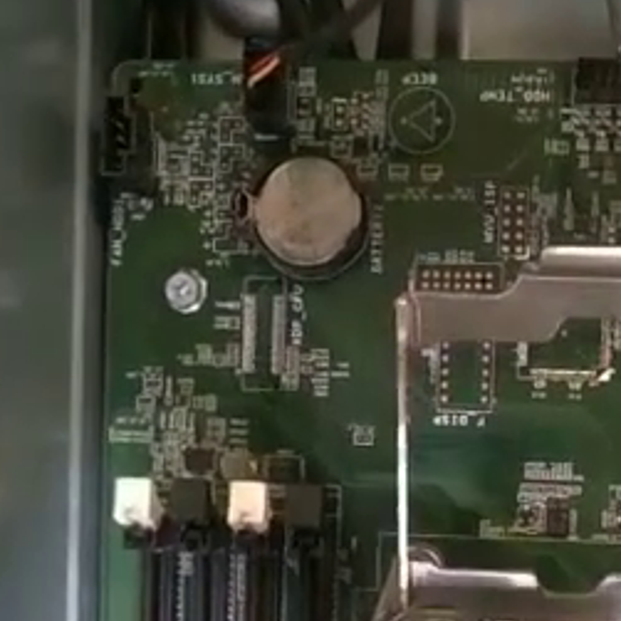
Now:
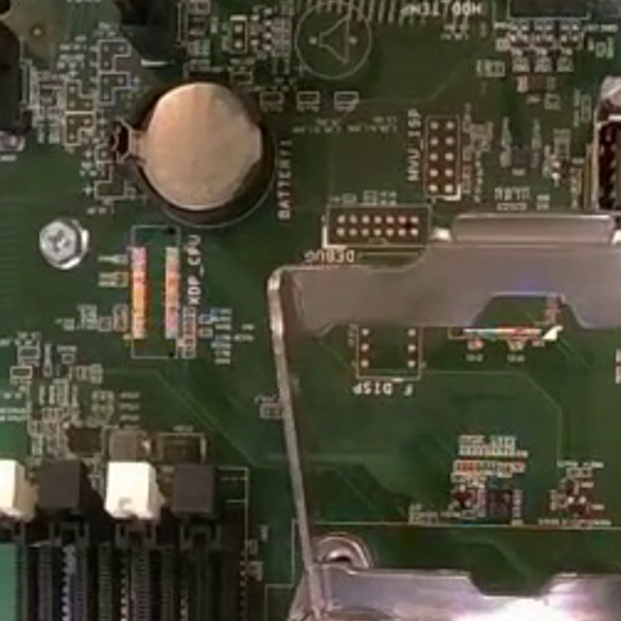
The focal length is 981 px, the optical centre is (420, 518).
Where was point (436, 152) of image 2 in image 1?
[508, 217]
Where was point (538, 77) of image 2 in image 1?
[597, 156]
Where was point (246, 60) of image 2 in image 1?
[345, 136]
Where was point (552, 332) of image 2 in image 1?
[606, 374]
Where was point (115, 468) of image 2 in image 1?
[236, 486]
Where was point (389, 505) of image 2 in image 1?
[462, 521]
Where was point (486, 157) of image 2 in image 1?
[551, 222]
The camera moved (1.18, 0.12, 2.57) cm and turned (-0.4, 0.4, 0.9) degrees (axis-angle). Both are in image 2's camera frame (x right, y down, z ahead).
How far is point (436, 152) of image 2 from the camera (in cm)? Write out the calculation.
Match in image 1: (508, 217)
Lens distortion: small
Corrected for the turn = (508, 217) rotated by (0.4, -0.4, -0.9) degrees = (496, 208)
Parallax in x = 496 - 436 = 60 px
Pixels from centre = 496 - 420 = 76 px
Depth = (focal length * move right - pixels from centre * move ahead) / parallax = (981 * 1.18 - 76 * 2.57) / 60 = (1157.58 - 195.32) / 60 = 962.26 / 60 = 16.0 cm
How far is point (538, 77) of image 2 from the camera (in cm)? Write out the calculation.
Match in image 1: (597, 156)
Lens distortion: small
Corrected for the turn = (597, 156) rotated by (0.4, -0.4, -0.9) degrees = (585, 146)
Parallax in y = 146 - 77 = 69 px
Pixels from centre = 146 - 518 = -372 px
Depth = (focal length * move down - pixels from centre * move ahead) / parallax = (981 * 0.12 - (-372) * 2.57) / 69 = (117.72 - (-956.04)) / 69 = 1073.76 / 69 = 15.6 cm
